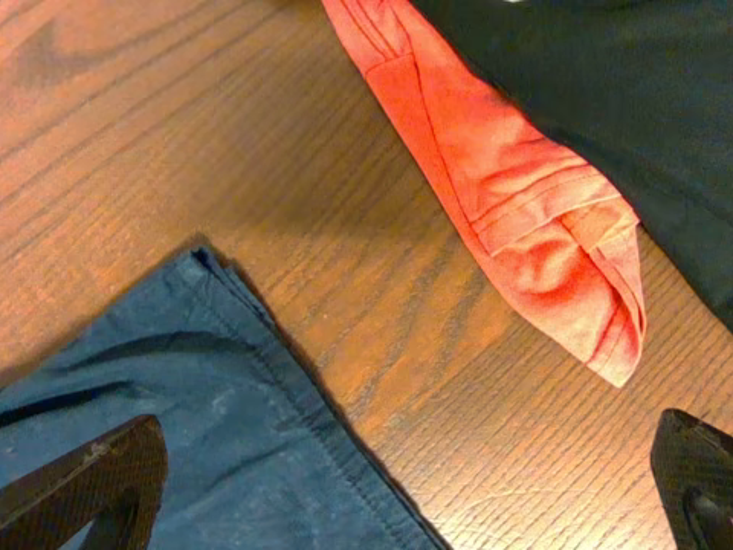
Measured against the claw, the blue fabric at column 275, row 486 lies left.
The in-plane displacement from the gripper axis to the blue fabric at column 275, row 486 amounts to 6.0 cm left and 11.3 cm down.
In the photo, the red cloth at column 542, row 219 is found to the right of the gripper.
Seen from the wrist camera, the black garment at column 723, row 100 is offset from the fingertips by 14.6 cm right.
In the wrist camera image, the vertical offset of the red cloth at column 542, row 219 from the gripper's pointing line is 0.4 cm up.
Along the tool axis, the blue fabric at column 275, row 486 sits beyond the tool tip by 9.4 cm.
